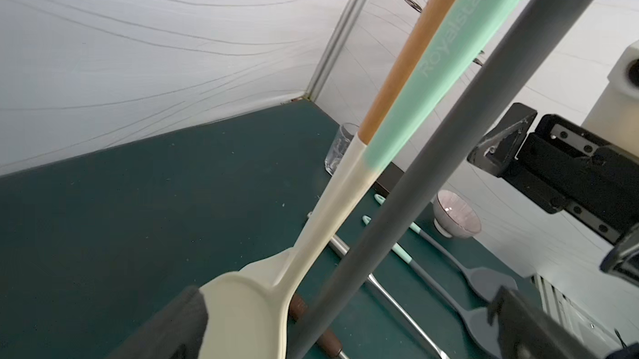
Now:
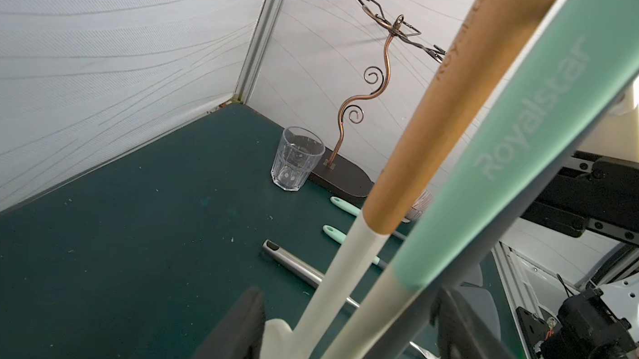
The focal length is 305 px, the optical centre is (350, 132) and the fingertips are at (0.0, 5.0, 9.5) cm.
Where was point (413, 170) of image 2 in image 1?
[392, 91]
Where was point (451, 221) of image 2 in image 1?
[403, 110]
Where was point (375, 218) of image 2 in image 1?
[364, 131]
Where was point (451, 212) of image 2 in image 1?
[407, 100]
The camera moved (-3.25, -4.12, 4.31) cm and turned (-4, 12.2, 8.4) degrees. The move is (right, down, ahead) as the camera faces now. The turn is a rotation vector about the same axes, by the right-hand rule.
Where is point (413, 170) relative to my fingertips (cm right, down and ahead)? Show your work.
Match in image 1: (392, 91)
Lens distortion: small
Without the rotation = (392, 91) rotated by (4, -12.2, -8.4) degrees = (319, 68)
Disparity in y = 68 - 170 = -102 px
Pixels from centre = 68 - 132 = -64 px
Depth = (focal length × move down - pixels from centre × move ahead) / disparity = (305 × (-4.12) - (-64) × 4.31) / (-102) = (-1256.6 - (-275.84)) / (-102) = -980.76 / (-102) = 9.6 cm
Right of the camera = (x - centre x) × depth / focal length = (413 - 350) × 9.6 / 305 = 2.0 cm
Down from the camera = (y - centre y) × depth / focal length = (170 - 132) × 9.6 / 305 = 1.2 cm
Offset = (right, down, depth) - fingertips = (2.0, 1.2, 9.6) - (0.0, 5.0, 9.5) = (2.0, -3.8, 0.1) cm
Between the fingers? no
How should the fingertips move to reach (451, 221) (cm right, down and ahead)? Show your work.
Match in image 1: (403, 110)
Lens distortion: small
Without the rotation = (403, 110) rotated by (4, -12.2, -8.4) degrees = (333, 86)
Disparity in y = 86 - 221 = -135 px
Pixels from centre = 86 - 132 = -46 px
Depth = (focal length × move down - pixels from centre × move ahead) / disparity = (305 × (-4.12) - (-46) × 4.31) / (-135) = (-1256.6 - (-198.26)) / (-135) = -1058.34 / (-135) = 7.8 cm
Right of the camera = (x - centre x) × depth / focal length = (451 - 350) × 7.8 / 305 = 2.6 cm
Down from the camera = (y - centre y) × depth / focal length = (221 - 132) × 7.8 / 305 = 2.3 cm
Offset = (right, down, depth) - fingertips = (2.6, 2.3, 7.8) - (0.0, 5.0, 9.5) = (2.6, -2.7, -1.7) cm
Between the fingers? no
